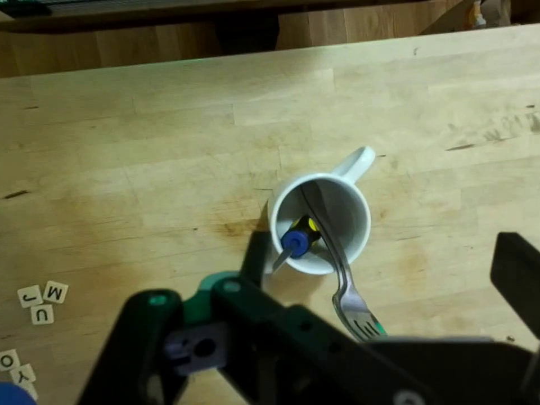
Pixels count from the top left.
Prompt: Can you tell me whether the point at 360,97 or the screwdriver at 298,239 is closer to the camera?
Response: the screwdriver at 298,239

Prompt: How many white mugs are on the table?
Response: One mug

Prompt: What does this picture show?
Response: A robot gripper is above a wooden table holding a white mug with utensils in it, with some letter tiles off to the left.

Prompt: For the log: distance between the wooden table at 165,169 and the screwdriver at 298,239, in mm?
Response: 164 millimetres

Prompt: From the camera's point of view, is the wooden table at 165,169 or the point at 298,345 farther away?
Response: the wooden table at 165,169

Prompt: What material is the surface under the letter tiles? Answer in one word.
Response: Wood

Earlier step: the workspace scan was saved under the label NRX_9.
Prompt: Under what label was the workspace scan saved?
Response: NRX_9

